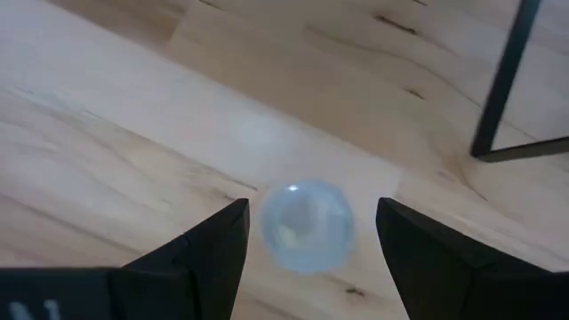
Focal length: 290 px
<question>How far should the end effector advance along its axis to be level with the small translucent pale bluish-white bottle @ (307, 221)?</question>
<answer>4.0 cm more.</answer>
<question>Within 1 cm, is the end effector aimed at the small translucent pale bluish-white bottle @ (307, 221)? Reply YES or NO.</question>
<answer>NO</answer>
